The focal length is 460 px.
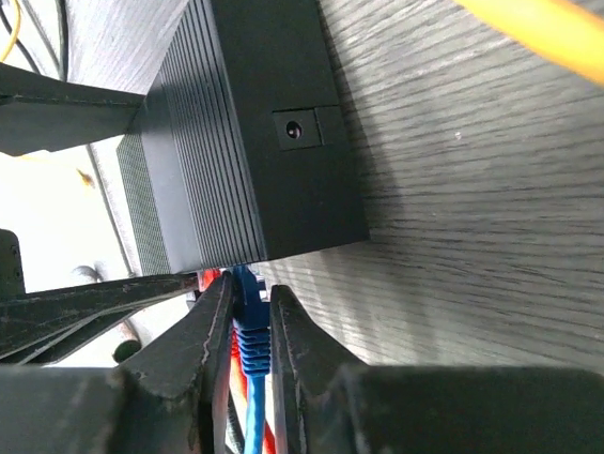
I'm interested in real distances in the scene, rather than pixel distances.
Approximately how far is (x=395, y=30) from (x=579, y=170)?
0.149 ft

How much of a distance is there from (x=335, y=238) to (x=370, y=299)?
3.2cm

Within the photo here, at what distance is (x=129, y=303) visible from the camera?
0.159 meters

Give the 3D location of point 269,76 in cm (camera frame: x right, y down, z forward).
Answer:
(-0.8, -3.5, 10.9)

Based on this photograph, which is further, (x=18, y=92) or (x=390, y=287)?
(x=18, y=92)

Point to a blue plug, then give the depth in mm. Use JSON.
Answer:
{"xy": [251, 333], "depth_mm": 136}

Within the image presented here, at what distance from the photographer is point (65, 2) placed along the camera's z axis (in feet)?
1.003

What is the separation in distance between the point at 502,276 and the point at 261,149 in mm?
59

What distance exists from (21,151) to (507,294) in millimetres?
193

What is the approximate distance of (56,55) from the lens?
386 mm

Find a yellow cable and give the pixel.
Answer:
[586,44]

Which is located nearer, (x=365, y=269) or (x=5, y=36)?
(x=365, y=269)

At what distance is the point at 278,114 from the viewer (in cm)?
11.0

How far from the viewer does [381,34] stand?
0.102m

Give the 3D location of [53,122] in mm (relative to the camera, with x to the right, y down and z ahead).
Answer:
(-97, -41, 174)

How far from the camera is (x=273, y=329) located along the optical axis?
0.112m

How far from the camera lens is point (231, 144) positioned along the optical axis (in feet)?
0.363

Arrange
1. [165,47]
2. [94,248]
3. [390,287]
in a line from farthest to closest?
[94,248], [165,47], [390,287]

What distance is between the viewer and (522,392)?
0.034 m
